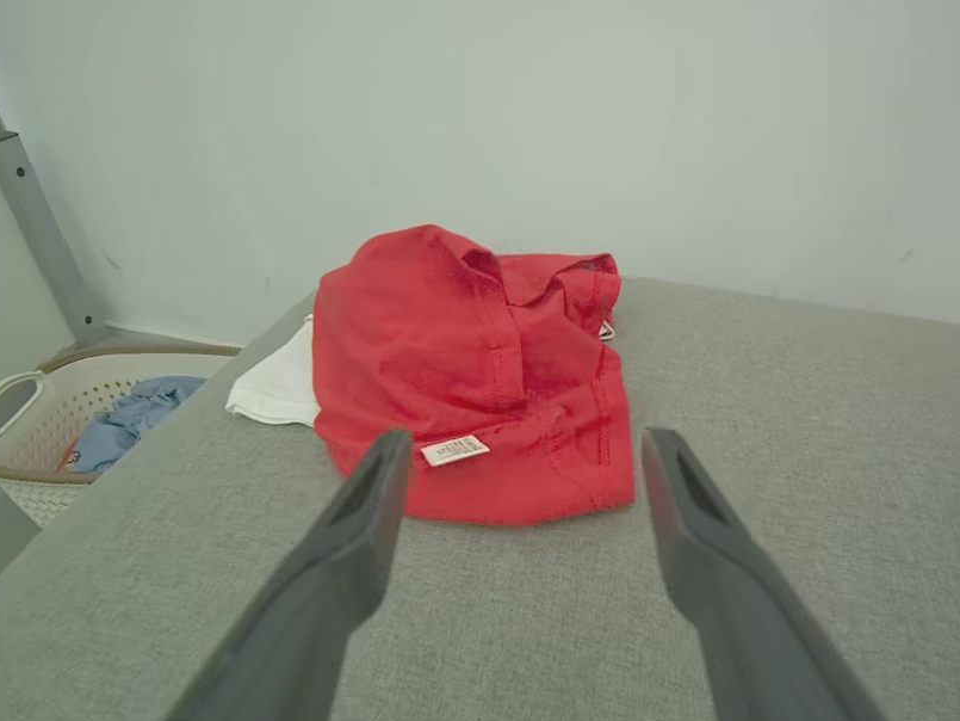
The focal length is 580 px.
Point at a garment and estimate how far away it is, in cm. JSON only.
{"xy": [475, 377], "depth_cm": 31.4}
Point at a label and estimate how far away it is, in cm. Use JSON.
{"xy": [456, 451], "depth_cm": 27.5}
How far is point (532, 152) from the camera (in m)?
0.624
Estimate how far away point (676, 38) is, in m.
0.532
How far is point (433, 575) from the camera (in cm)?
25.8
